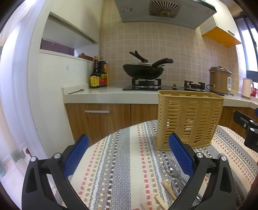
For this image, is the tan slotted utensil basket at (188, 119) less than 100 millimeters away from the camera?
No
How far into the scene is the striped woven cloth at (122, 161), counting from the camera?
Its depth is about 20.9 centimeters.
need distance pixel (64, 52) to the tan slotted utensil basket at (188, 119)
My estimate is 147.1 centimeters.
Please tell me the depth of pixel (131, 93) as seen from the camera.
Close to 44.5 centimeters.
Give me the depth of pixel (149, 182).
Its depth is about 14.8 centimeters.
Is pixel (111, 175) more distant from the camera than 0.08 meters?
Yes
